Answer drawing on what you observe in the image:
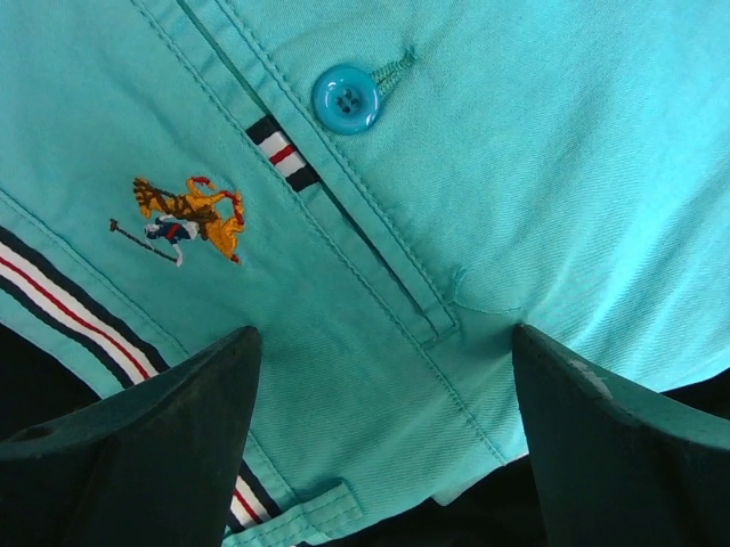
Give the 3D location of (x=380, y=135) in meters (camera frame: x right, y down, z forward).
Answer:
(0.004, -0.034, 0.121)

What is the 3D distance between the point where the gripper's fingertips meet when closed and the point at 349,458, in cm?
4.0

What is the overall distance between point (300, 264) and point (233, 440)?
0.05 metres

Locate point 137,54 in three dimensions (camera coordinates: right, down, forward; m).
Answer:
(-0.052, -0.051, 0.116)

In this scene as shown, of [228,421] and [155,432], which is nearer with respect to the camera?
[155,432]

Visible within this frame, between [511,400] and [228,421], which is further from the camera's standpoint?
[511,400]

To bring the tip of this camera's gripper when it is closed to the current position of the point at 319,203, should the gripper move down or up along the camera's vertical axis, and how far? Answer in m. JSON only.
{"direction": "up", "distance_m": 0.037}

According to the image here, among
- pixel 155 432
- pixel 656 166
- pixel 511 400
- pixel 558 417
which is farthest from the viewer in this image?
pixel 511 400

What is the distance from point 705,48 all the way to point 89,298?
0.17 m

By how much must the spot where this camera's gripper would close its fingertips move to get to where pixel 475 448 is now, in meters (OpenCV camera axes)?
(0.029, 0.036, 0.004)

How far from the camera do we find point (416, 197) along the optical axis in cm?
12.7

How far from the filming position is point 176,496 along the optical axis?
0.09 metres

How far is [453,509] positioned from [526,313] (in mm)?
136

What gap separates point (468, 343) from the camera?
0.14 metres

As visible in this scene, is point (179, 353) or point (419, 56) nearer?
point (419, 56)

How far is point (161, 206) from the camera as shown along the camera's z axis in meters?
0.12

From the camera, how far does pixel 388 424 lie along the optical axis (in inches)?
5.82

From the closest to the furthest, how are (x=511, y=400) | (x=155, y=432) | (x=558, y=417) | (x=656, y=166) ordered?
1. (x=155, y=432)
2. (x=558, y=417)
3. (x=656, y=166)
4. (x=511, y=400)

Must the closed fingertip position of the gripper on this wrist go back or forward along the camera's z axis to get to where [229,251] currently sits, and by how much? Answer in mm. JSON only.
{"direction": "back", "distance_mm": 19}

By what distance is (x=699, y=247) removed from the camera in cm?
13.6

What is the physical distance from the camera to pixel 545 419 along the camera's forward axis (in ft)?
0.37

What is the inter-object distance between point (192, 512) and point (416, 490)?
0.08 meters

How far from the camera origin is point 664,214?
0.434ft

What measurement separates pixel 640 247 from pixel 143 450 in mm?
130

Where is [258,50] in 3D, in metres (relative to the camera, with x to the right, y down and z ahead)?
(-0.025, -0.052, 0.115)

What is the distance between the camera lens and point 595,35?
4.60 inches

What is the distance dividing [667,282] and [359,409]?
98 millimetres
